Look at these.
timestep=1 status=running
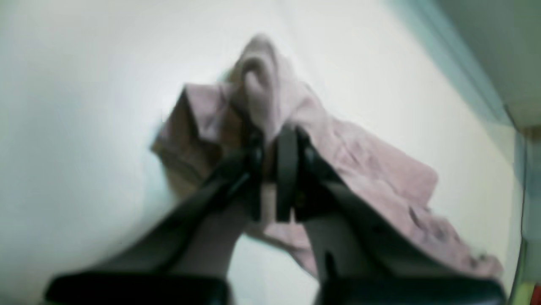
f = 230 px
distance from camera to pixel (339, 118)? 26.2 cm
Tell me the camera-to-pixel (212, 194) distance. 7.5 cm
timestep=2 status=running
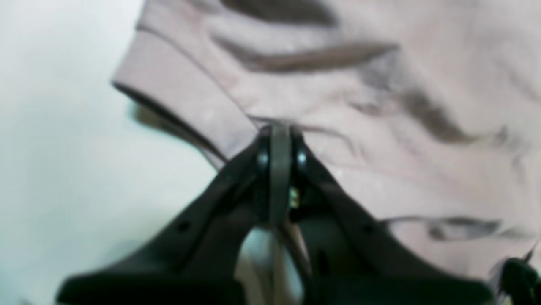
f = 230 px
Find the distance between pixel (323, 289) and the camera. 4.0 cm
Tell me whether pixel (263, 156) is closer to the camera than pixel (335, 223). no
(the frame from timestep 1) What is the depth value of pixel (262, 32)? 23.3 cm
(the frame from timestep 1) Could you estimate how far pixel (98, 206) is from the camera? 15.0 cm
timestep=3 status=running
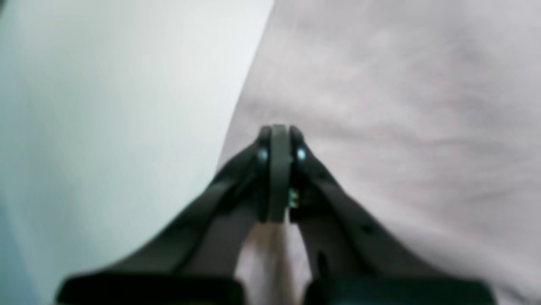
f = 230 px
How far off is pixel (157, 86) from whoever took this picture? 14.7 cm
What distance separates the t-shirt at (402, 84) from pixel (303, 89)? 6.6 cm
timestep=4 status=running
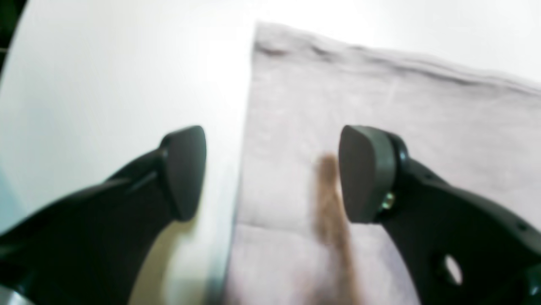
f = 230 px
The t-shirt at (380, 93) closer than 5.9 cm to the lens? no
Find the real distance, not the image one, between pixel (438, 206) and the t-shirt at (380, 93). 10.3 cm
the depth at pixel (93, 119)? 14.0 cm
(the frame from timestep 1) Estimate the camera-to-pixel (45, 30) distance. 15.4 cm
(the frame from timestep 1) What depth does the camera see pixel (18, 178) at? 13.5 cm
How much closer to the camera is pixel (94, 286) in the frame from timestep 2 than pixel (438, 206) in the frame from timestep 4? 2.3 cm
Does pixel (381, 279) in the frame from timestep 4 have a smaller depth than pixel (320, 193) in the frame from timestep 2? no
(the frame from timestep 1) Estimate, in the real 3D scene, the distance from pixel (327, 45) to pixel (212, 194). 25.9 cm
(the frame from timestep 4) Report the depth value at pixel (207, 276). 13.5 cm
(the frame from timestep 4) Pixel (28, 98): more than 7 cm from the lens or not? yes
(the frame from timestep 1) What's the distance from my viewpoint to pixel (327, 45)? 27.4 cm
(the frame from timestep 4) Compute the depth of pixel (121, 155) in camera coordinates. 13.9 cm
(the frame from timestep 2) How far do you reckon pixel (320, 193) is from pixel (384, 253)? 2.8 cm
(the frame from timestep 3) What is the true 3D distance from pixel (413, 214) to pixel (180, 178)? 14.8 cm
